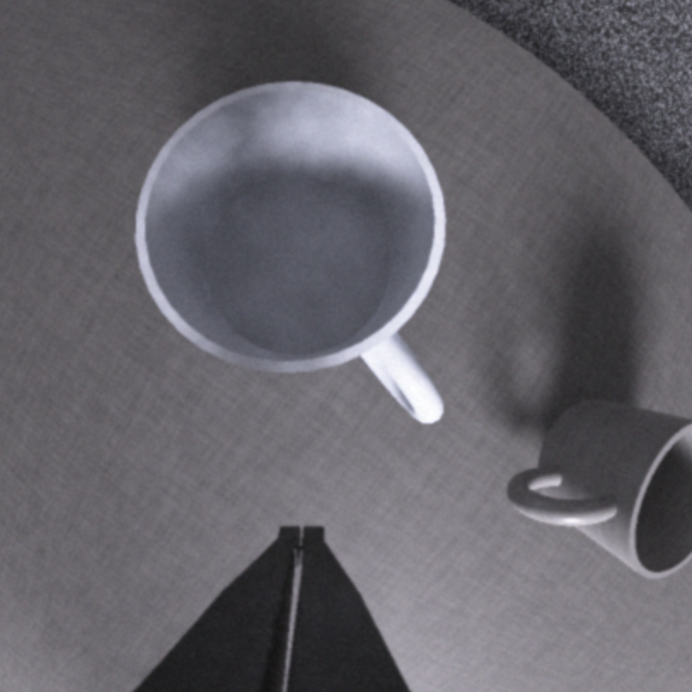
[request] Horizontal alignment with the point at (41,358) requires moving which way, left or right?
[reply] left
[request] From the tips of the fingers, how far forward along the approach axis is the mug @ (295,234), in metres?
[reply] 0.047 metres
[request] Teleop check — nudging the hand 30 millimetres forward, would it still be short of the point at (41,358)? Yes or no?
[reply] yes
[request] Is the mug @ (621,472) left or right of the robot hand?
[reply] right
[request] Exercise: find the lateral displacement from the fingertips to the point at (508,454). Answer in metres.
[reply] right by 0.102 metres
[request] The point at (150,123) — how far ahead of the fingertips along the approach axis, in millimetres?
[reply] 49 millimetres
